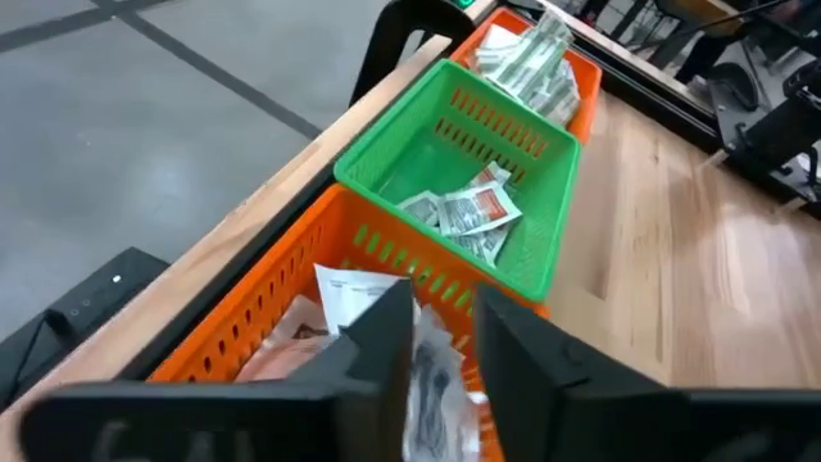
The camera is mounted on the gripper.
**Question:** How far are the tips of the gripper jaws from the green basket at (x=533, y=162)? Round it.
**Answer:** I'd put it at 21 cm.

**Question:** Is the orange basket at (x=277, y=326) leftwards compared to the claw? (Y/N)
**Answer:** Y

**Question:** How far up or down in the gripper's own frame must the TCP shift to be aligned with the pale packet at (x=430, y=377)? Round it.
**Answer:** The gripper should go 4 cm down.

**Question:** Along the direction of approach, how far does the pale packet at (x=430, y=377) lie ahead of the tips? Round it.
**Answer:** Around 2 cm forward.

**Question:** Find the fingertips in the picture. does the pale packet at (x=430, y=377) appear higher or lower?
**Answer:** In the picture, the pale packet at (x=430, y=377) appears lower than the fingertips.

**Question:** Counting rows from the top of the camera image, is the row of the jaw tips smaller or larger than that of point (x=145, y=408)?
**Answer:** The row number is smaller for the jaw tips.

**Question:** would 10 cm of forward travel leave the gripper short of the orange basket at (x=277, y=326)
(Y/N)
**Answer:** N

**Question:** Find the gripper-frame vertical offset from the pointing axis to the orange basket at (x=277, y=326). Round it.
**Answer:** Shift 4 cm down.

